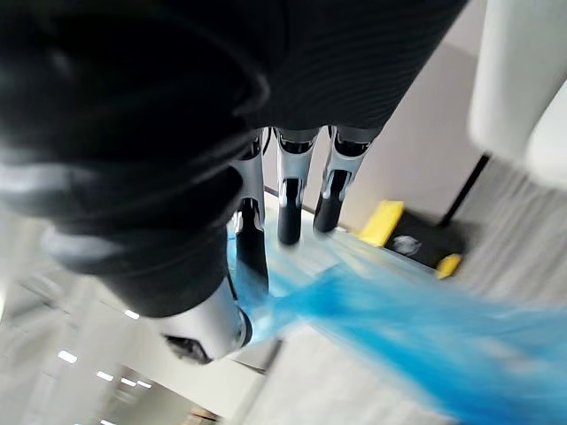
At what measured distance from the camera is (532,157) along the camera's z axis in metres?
0.616

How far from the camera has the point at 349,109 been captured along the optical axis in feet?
0.232

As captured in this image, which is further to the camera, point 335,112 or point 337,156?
point 337,156

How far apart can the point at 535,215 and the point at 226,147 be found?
1.329 m

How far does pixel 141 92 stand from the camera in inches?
1.63

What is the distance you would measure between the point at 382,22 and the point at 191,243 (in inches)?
2.29

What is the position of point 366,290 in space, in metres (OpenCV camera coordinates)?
(0.040, 0.030, 0.120)

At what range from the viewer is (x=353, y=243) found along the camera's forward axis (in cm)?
14.9

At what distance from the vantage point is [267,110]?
64 millimetres

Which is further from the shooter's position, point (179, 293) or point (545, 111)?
point (545, 111)

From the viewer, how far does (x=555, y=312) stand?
11.0cm

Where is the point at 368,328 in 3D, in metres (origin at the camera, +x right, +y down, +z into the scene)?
(0.038, 0.043, 0.112)

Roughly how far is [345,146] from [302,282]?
0.219ft

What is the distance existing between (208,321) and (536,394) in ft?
0.366

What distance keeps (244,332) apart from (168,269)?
57 mm

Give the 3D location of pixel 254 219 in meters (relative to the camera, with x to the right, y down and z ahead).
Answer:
(-0.011, -0.002, 0.137)

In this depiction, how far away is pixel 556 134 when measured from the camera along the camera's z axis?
54.8 cm

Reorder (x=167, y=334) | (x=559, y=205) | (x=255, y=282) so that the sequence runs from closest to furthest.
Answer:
1. (x=167, y=334)
2. (x=255, y=282)
3. (x=559, y=205)

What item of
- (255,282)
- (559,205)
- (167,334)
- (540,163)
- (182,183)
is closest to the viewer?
(182,183)

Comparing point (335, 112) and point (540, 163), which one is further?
point (540, 163)

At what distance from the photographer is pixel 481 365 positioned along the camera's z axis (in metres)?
0.098

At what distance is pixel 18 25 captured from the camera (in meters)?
0.035

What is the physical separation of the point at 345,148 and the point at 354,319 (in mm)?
76
